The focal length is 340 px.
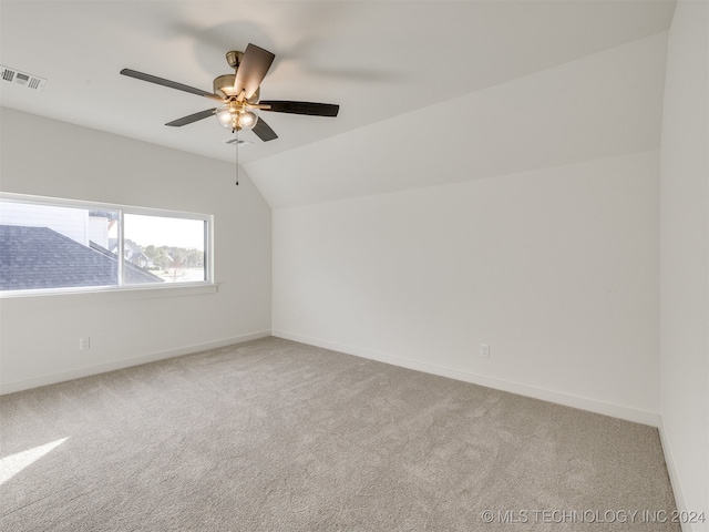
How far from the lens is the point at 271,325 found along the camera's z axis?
527cm

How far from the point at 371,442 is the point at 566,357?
1809 millimetres

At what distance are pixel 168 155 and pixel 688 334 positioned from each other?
4.77 meters

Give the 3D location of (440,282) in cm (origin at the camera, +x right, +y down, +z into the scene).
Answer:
(91, 17, 359)

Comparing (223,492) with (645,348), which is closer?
(223,492)

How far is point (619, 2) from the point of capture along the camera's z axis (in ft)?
5.54

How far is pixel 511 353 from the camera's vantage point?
10.3 feet

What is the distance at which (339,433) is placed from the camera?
2.39 metres

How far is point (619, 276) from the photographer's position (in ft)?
8.55

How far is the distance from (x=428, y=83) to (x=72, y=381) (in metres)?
4.18

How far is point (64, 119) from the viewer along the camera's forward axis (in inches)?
126

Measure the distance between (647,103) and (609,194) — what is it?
2.11ft

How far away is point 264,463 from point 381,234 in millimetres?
2689

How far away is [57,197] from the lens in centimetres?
326

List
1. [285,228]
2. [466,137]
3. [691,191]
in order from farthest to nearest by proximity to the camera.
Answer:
[285,228] → [466,137] → [691,191]

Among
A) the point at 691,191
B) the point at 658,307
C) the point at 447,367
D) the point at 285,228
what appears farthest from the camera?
the point at 285,228

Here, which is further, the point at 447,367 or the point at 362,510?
the point at 447,367

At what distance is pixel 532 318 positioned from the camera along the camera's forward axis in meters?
3.02

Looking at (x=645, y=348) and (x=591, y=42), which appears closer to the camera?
(x=591, y=42)

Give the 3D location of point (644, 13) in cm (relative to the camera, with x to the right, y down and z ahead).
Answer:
(150, -130, 175)

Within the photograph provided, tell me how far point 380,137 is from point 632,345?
107 inches

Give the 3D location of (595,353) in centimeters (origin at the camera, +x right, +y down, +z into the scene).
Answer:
(193, 70, 272)

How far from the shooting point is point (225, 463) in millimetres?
2043
